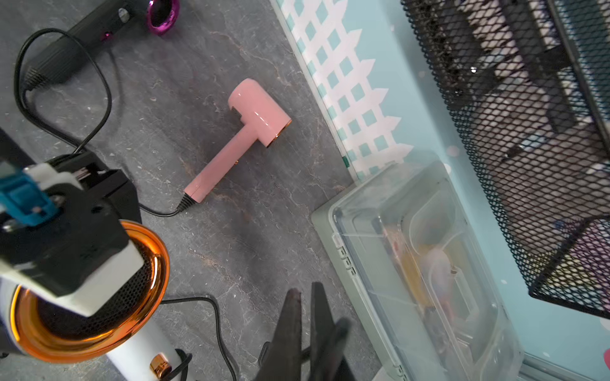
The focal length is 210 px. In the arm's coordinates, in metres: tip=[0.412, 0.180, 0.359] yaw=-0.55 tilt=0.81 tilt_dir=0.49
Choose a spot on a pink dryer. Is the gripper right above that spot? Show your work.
Pink dryer: pixel (251, 132)
Spot straight below the gripper: (213, 249)
Gap right in the image ~ 0.044 m
Gap up in the image ~ 0.205 m
Image right, in the arm's axes = (cos(yaw), sin(yaw)) = (cos(-0.55), sin(-0.55)) = (0.853, -0.523)
Image up, in the arm's axes = (-sin(yaw), cos(yaw)) = (0.523, 0.853)
Move = gap right * image right + gap up * image up = 0.044 * (0.853, -0.523) + 0.205 * (0.523, 0.853) = (0.145, 0.152) m
Target = tip + move = (0.412, 0.180) + (0.145, 0.152) = (0.557, 0.332) m
Length of the move = sqrt(0.145**2 + 0.152**2) = 0.210 m
Lined up (within 0.02 m)? 0.210 >= 0.02, so no
